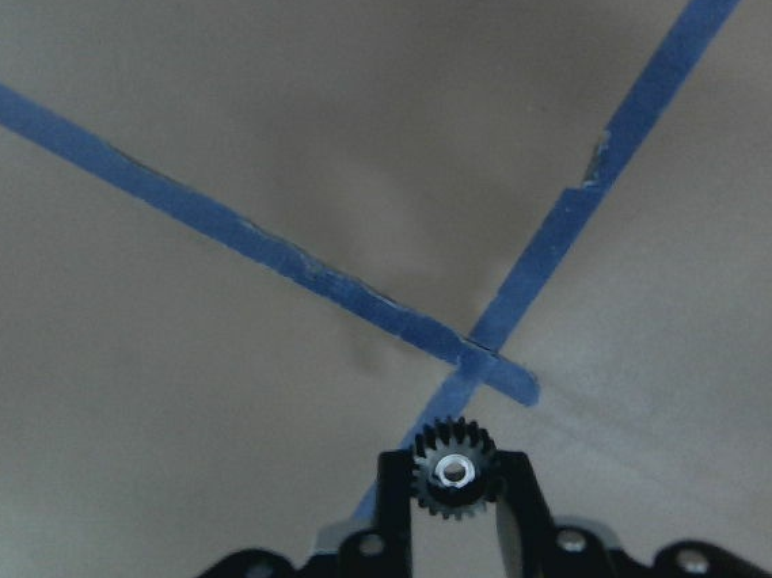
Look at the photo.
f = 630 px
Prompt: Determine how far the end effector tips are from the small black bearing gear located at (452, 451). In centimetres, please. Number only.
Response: 2.1

